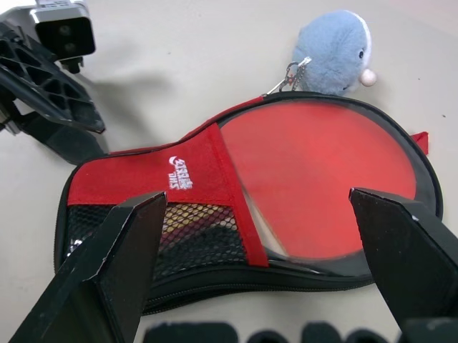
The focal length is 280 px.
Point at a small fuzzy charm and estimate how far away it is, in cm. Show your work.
Pixel: (336, 39)
Edges: (322, 15), (345, 92)
Apparent span = sqrt((345 - 322)^2 + (92 - 15)^2) = 80 px
Physical span ≈ 6.8 cm
Distance = focal length * physical span / apparent span = 280 * 6.8 / 80 = 23.8 cm
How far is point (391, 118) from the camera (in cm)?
22.9
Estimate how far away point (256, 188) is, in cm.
19.5
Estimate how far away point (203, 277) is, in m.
0.151
